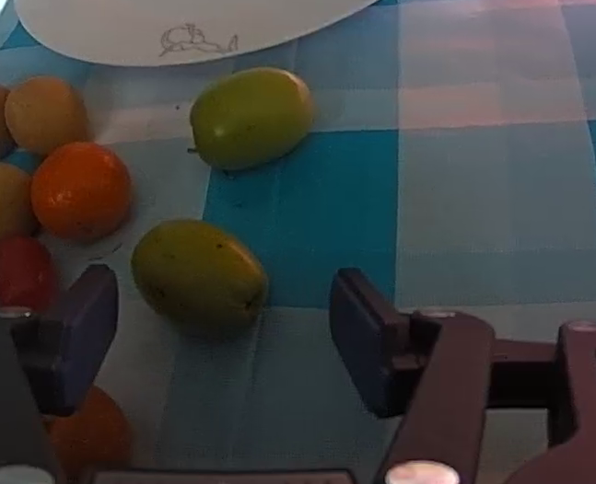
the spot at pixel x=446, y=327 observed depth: 9.5 centimeters
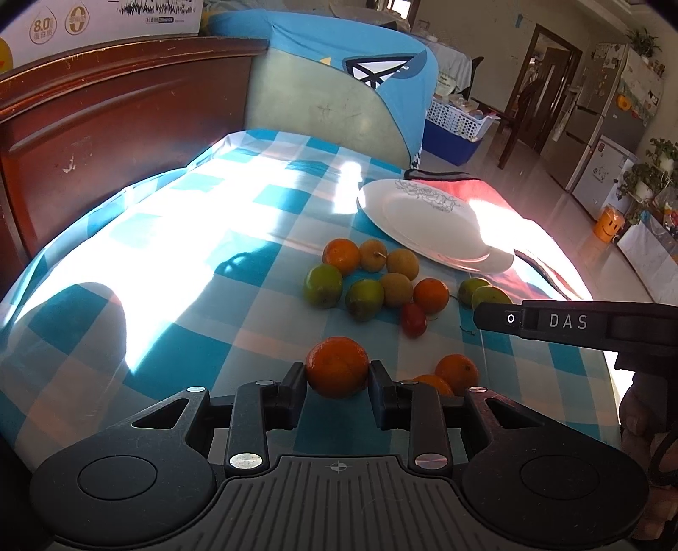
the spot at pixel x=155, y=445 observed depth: 5.9 centimeters
